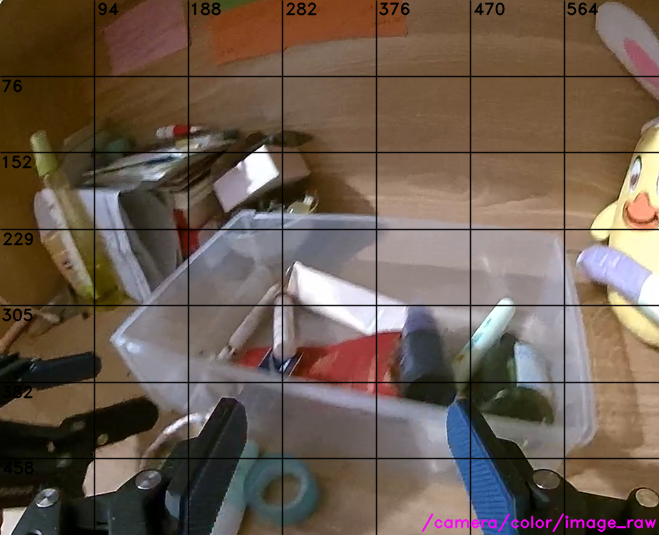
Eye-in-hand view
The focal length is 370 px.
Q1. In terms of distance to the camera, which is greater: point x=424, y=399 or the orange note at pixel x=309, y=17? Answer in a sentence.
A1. I think the orange note at pixel x=309, y=17.

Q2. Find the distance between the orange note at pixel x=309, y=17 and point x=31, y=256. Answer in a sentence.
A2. That's roughly 0.453 m.

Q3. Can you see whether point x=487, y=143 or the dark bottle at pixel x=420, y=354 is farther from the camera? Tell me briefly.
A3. Point x=487, y=143, by depth.

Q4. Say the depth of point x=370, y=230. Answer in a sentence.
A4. I'd say 0.276 m.

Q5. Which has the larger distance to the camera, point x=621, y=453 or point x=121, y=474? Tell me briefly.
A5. Point x=121, y=474, by depth.

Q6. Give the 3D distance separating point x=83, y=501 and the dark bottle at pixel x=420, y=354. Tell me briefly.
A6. About 0.155 m, straight-line.

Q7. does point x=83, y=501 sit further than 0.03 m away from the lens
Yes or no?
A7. yes

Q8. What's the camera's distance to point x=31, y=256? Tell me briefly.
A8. 0.392 m from the camera.

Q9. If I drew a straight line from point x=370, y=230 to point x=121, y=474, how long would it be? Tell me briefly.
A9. 0.254 m

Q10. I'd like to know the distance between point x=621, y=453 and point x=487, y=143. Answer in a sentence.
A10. It comes to 0.276 m.

